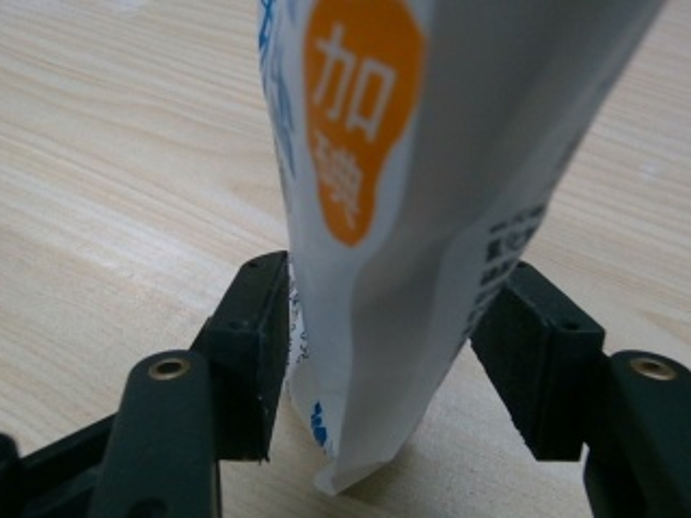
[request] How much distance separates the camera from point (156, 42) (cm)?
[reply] 23.9 centimeters
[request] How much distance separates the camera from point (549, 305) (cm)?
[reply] 7.8 centimeters
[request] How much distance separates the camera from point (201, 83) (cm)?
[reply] 22.0 centimeters
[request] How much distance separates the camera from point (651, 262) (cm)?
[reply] 17.6 centimeters
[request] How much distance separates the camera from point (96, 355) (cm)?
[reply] 13.5 centimeters
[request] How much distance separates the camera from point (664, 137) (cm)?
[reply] 22.8 centimeters
